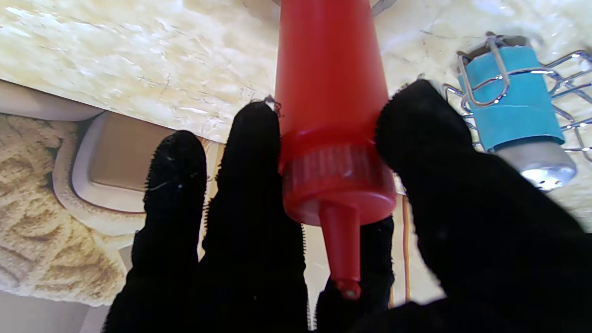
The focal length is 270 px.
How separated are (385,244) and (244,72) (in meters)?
0.182

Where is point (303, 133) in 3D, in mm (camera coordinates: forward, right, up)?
(94, 2, 12)

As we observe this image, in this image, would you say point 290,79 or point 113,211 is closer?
point 290,79

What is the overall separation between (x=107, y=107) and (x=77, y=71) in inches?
2.44

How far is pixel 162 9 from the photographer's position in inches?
6.89

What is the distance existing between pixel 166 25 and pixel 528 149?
0.244 meters

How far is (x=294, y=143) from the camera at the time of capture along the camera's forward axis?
0.311ft

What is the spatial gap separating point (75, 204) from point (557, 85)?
427 millimetres

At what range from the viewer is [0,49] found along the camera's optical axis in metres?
0.216

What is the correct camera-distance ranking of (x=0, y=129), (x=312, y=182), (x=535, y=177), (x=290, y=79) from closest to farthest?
(x=312, y=182), (x=290, y=79), (x=535, y=177), (x=0, y=129)

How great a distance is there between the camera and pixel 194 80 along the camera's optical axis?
24.5cm

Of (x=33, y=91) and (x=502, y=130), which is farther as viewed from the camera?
(x=33, y=91)

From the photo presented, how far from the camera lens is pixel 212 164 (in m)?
0.351

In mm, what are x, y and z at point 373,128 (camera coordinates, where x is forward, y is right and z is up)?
(92, 26, 13)

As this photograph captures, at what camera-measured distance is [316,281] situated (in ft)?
1.221

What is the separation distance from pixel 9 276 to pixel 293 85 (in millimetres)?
270

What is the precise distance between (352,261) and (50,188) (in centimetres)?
28.5

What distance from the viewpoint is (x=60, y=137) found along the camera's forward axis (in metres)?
0.262

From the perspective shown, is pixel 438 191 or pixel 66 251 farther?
pixel 66 251

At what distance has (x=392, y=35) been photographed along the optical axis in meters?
0.186

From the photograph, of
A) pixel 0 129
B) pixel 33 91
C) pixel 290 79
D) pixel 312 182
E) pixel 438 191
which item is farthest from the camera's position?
pixel 33 91

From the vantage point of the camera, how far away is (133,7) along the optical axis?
6.87 inches

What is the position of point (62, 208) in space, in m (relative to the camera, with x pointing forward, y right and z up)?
(0.233, -0.214, -0.039)
